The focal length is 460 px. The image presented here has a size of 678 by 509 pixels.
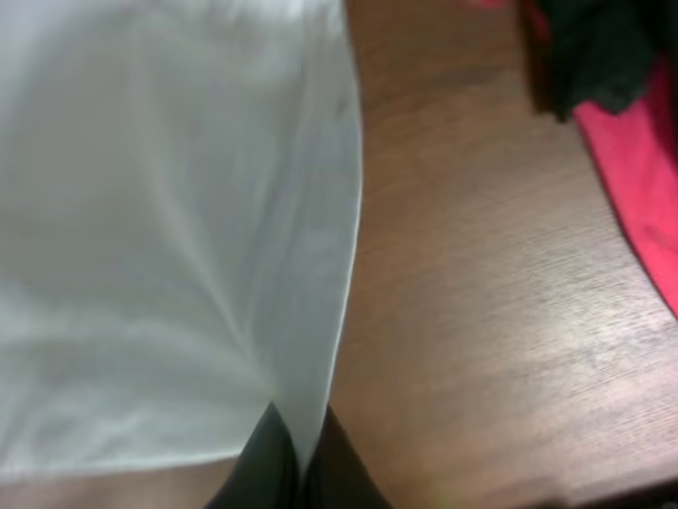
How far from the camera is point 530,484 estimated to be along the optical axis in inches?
13.69

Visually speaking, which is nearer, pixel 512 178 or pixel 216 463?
pixel 512 178

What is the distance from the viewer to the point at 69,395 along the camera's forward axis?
331 millimetres

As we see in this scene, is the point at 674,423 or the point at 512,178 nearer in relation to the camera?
the point at 512,178

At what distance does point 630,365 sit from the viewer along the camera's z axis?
328 millimetres

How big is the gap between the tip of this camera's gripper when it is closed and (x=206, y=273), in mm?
225

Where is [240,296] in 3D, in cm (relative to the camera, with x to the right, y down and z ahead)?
(-6.7, 2.8, 30.7)

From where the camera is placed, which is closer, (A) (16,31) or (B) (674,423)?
(A) (16,31)

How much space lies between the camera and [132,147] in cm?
28.7

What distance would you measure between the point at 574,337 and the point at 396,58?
217 millimetres

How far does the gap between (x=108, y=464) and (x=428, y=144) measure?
13.26 inches

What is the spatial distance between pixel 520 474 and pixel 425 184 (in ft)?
0.734

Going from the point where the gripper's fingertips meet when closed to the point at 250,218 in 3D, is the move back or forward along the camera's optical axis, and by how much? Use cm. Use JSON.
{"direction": "forward", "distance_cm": 20.3}

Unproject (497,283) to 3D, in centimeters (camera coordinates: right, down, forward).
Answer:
(10.4, 1.9, 31.4)

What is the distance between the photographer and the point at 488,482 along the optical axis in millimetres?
347

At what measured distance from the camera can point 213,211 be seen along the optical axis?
0.970 feet

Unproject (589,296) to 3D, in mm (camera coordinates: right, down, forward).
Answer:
(164, 27, 317)

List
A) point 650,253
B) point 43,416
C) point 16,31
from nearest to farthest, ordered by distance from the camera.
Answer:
point 16,31 < point 650,253 < point 43,416

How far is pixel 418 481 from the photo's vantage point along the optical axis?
0.347 metres

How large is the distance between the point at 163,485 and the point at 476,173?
0.327m

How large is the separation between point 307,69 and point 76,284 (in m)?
0.218

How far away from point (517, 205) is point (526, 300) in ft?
0.210

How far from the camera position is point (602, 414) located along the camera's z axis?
1.101 feet

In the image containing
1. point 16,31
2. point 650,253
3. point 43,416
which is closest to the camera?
point 16,31

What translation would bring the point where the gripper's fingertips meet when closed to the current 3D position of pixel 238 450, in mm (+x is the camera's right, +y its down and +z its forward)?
(-67, 113, 245)

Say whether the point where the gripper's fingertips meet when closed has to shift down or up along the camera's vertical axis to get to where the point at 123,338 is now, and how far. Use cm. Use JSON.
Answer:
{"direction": "down", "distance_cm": 2.6}

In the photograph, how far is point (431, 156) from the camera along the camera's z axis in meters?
0.295
